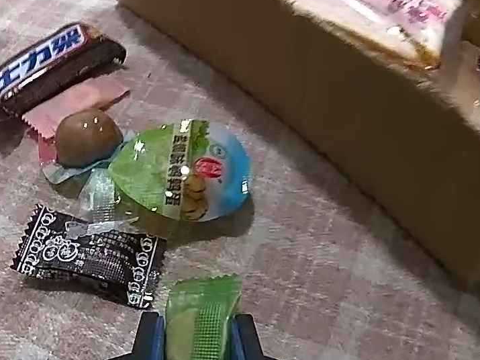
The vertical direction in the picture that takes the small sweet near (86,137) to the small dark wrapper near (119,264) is down.
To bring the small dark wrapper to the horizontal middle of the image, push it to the right.
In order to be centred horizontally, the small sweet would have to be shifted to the right.
